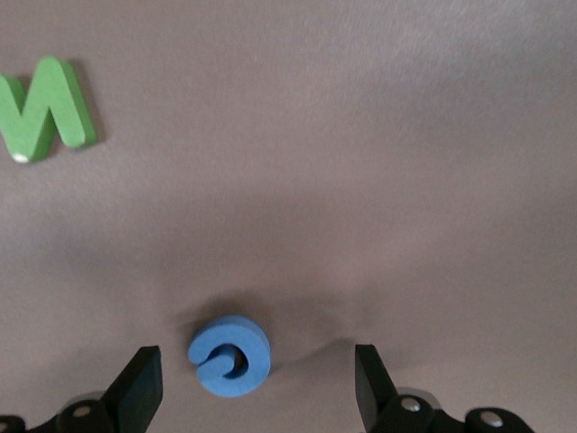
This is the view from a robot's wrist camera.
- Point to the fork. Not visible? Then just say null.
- null
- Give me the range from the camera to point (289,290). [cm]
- 15.7 centimeters
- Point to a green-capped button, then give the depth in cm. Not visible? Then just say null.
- null
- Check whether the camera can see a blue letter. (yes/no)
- yes
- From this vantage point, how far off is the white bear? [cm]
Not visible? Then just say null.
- null
